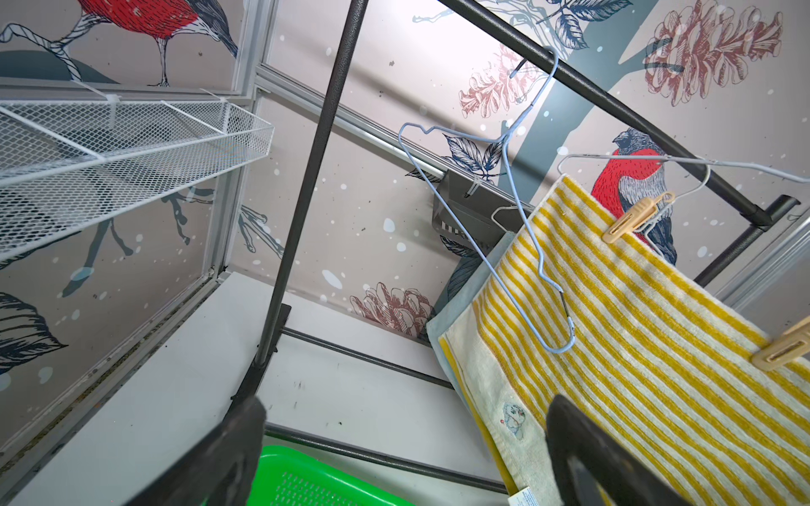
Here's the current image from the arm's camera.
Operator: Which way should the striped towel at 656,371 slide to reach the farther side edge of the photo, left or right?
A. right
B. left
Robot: B
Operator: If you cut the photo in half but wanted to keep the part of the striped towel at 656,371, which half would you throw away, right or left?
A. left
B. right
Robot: A
